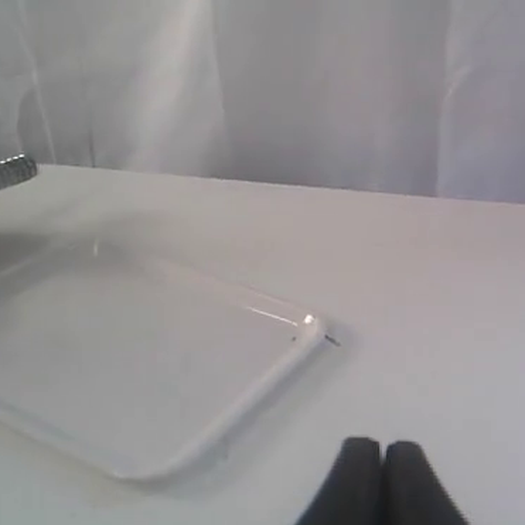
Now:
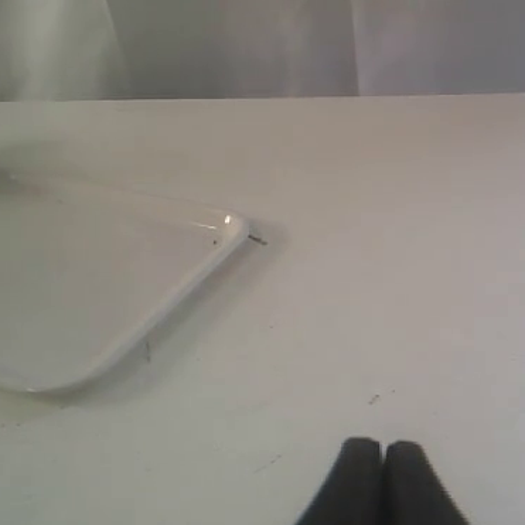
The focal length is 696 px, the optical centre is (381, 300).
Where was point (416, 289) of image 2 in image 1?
[475, 413]
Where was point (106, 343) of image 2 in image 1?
[189, 433]
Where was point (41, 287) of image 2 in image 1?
[136, 368]
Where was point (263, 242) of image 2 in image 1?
[337, 343]
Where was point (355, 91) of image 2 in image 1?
[435, 190]
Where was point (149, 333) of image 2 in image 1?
[227, 428]
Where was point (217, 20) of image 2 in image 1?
[315, 115]
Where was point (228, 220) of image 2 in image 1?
[309, 319]
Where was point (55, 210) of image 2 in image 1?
[154, 289]
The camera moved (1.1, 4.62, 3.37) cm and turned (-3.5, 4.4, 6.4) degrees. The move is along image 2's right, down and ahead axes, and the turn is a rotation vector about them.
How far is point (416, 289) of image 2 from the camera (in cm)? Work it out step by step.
In image 1: (475, 413)
Lens distortion: small
Corrected for the turn = (475, 413) rotated by (3.5, -4.4, -6.4) degrees = (430, 361)
Parallax in y = 361 - 289 = 72 px
Pixels from centre = 361 - 300 = 61 px
Depth = (focal length · move down - pixels from centre · move ahead) / parallax = (696 · 4.62 - 61 · 3.37) / 72 = (3215.52 - 205.57) / 72 = 3009.95 / 72 = 41.8 cm
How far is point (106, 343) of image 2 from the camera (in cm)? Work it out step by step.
In image 1: (189, 433)
Lens distortion: small
Corrected for the turn = (189, 433) rotated by (3.5, -4.4, -6.4) degrees = (147, 416)
Parallax in y = 416 - 343 = 73 px
Pixels from centre = 416 - 300 = 116 px
Depth = (focal length · move down - pixels from centre · move ahead) / parallax = (696 · 4.62 - 116 · 3.37) / 73 = (3215.52 - 390.92) / 73 = 2824.6 / 73 = 38.7 cm
